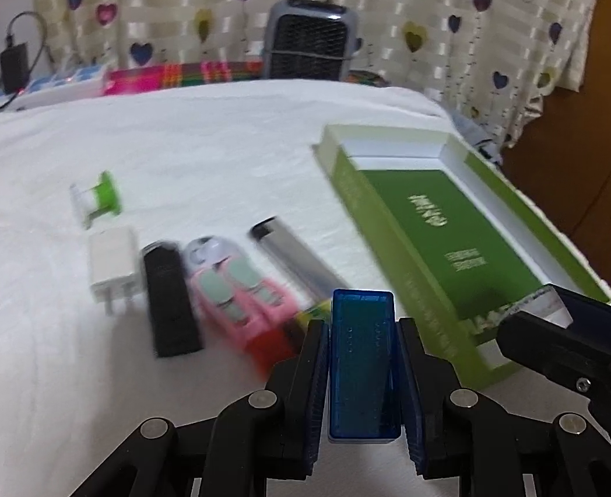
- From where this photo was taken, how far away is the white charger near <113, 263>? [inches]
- about 7.5 inches
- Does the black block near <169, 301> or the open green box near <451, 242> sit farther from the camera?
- the open green box
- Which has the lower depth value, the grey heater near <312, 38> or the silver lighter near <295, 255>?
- the silver lighter
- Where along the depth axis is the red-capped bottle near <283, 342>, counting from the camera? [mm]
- about 163 millimeters
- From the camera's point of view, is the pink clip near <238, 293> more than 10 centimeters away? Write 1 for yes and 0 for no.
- 1
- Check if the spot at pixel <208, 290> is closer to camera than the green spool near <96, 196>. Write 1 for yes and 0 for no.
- 1
